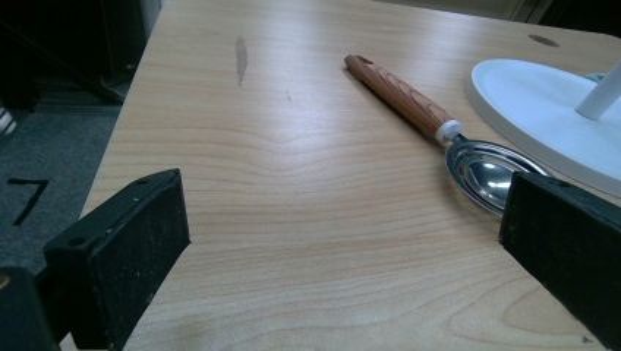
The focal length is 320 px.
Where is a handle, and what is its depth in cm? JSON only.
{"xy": [434, 122], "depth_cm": 21.3}
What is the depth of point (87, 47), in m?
1.16
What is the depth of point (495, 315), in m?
0.14
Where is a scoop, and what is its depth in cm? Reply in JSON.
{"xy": [484, 164], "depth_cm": 19.3}
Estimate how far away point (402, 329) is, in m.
0.12
